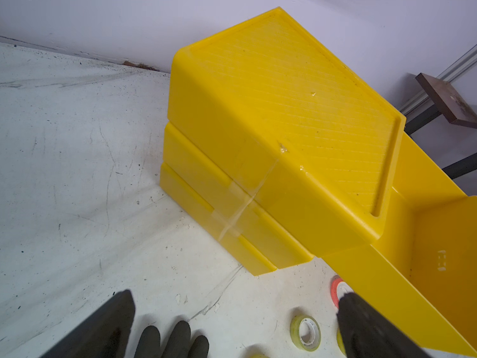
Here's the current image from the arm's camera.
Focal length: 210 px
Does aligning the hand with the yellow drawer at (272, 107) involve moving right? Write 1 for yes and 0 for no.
1
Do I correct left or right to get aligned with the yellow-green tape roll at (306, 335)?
Right
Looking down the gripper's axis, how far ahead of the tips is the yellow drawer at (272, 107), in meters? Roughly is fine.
Approx. 0.13 meters
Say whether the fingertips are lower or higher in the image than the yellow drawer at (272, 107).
Lower
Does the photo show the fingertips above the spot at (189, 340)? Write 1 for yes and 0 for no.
1
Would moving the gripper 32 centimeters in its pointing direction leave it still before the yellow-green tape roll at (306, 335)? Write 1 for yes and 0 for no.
0
